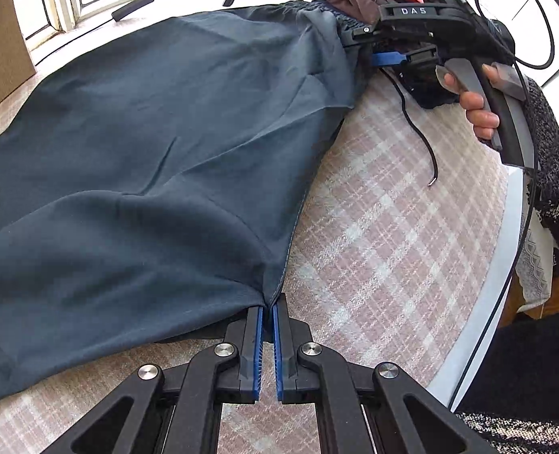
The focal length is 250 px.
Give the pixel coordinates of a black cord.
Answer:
[410,121]

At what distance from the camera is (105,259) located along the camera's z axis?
0.353 feet

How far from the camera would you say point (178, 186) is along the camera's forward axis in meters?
0.130

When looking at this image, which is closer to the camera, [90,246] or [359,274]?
[90,246]

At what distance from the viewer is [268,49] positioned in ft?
0.623

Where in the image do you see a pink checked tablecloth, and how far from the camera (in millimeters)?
[385, 244], 166 millimeters

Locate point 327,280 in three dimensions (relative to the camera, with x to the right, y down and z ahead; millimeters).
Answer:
(30, 33, 148)

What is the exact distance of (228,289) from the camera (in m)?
0.118

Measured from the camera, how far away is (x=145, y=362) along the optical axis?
10.7 centimetres

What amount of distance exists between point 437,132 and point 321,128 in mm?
187

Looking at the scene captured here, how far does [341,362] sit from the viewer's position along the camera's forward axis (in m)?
0.068

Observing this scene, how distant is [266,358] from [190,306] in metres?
0.053

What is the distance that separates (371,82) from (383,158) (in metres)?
0.116

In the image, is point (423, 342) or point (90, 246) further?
point (423, 342)

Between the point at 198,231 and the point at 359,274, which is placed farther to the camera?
the point at 359,274

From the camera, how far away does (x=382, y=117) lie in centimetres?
21.4

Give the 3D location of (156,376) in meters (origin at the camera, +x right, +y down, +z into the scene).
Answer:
(-0.037, 0.045, 0.058)

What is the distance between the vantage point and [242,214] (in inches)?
5.25

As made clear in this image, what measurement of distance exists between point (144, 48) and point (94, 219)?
0.565ft
